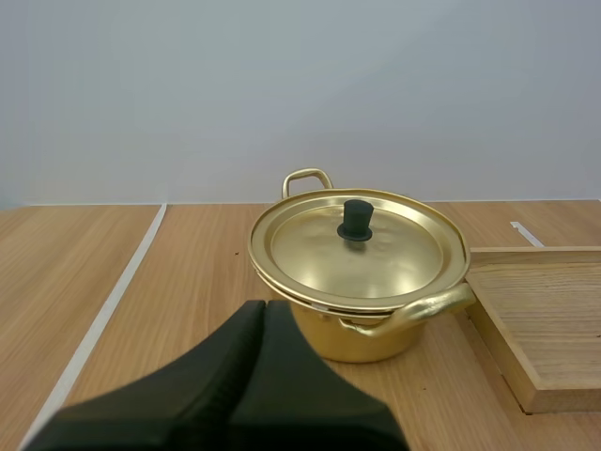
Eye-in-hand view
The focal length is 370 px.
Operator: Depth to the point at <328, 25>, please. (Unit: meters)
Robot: about 0.393 meters
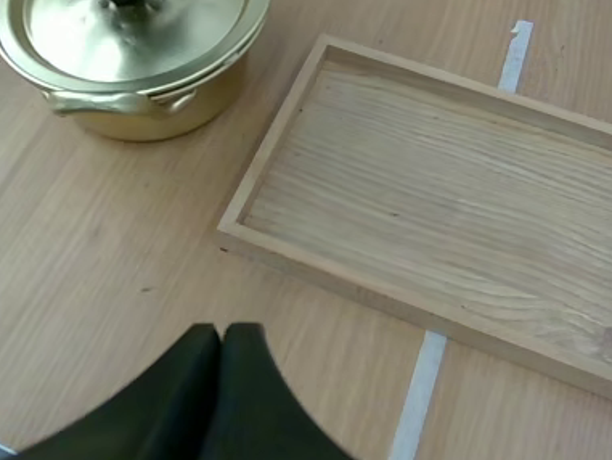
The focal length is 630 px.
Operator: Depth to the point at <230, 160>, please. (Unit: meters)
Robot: about 0.398 meters
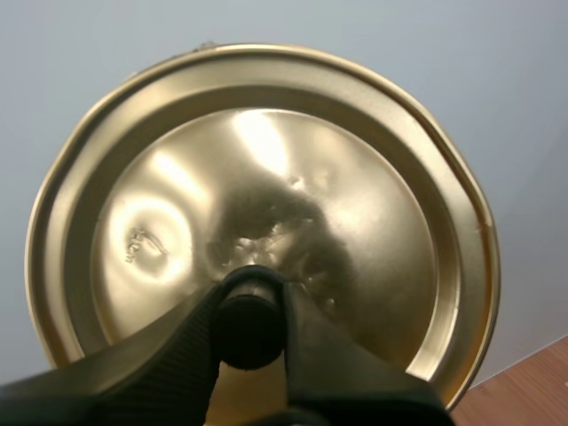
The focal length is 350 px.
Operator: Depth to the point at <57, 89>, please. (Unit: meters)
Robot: about 0.295 meters
